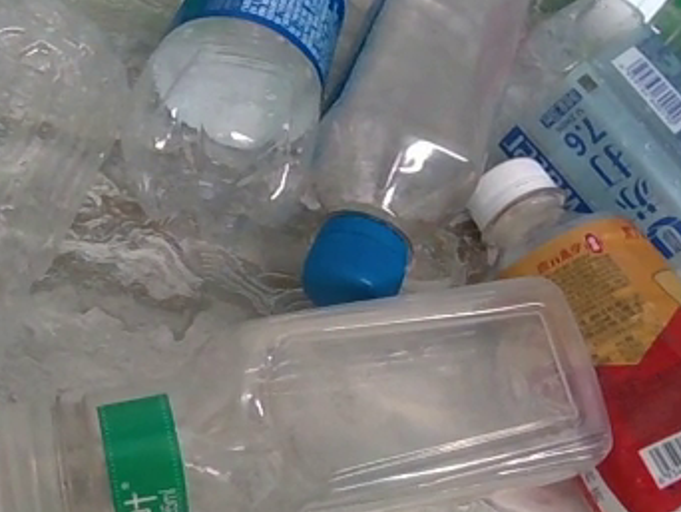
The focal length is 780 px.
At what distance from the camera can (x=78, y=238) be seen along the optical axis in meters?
0.25

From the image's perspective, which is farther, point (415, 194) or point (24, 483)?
point (415, 194)

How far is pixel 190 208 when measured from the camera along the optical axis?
9.61 inches

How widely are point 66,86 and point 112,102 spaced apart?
0.063ft

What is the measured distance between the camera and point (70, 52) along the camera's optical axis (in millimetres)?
213

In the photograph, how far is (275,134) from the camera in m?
0.23

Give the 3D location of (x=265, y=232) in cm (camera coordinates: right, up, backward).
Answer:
(-2.7, 0.8, -27.6)

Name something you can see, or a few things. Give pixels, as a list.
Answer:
- green neck band [142,465]

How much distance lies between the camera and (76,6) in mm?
286

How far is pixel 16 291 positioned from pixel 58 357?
0.03 meters

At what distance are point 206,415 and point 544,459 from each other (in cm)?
8.9

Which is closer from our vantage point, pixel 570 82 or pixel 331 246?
pixel 331 246

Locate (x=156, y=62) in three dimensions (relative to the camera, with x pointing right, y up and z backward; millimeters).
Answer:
(-55, 57, -232)

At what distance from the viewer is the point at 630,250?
257mm

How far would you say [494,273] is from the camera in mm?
277

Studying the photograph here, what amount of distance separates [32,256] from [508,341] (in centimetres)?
13.4

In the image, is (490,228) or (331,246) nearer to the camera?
(331,246)

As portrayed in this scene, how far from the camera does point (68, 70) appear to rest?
21.3cm
